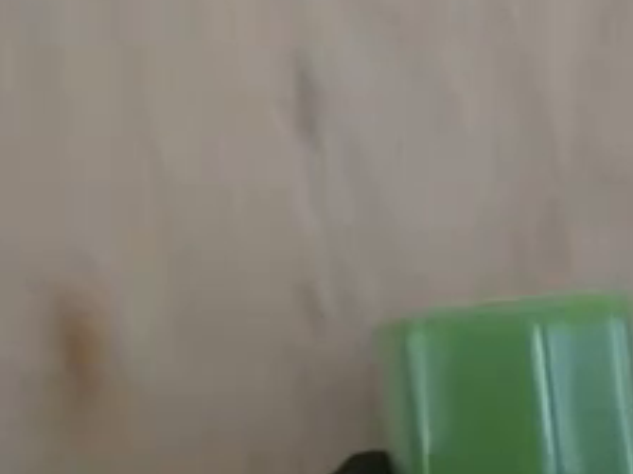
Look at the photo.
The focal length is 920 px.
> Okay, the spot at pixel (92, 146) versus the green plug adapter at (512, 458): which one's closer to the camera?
the green plug adapter at (512, 458)
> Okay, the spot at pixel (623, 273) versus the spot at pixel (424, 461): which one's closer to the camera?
the spot at pixel (424, 461)
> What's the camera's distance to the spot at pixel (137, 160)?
13.5 cm
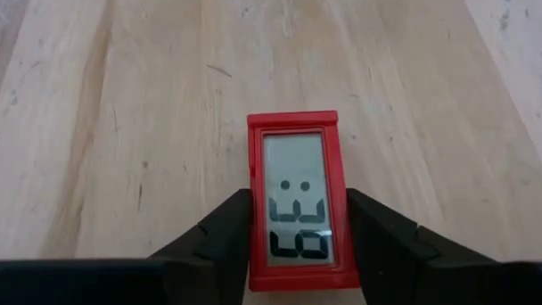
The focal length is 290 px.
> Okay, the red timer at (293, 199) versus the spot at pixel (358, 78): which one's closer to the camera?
the red timer at (293, 199)
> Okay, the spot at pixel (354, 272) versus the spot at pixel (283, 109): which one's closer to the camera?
the spot at pixel (354, 272)
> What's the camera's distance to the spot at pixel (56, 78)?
11.9 cm
